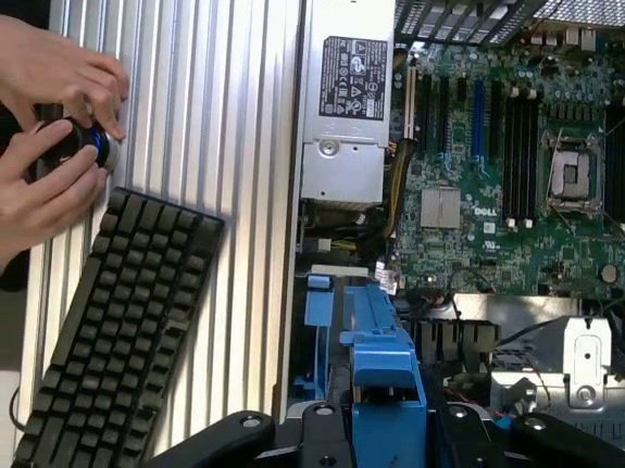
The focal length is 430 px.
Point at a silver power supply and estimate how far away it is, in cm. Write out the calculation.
Location: (346, 110)
Opposite edges: (305, 75), (390, 79)
Span in the image = √((390 - 305)² + (79 - 75)²) = 85 px
True span ≈ 6.6 cm
Distance = focal length × true span / span in the image = 430 × 6.6 / 85 = 33.4 cm
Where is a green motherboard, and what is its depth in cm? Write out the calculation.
Location: (511, 153)
Opposite edges: (517, 49), (517, 294)
Span in the image = 294 - 49 = 245 px
True span ≈ 28.6 cm
Distance = focal length × true span / span in the image = 430 × 28.6 / 245 = 50.2 cm
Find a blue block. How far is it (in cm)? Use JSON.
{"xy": [380, 380], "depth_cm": 11.0}
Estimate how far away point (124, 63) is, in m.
0.481
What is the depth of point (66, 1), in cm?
48.5
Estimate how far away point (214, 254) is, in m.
0.468
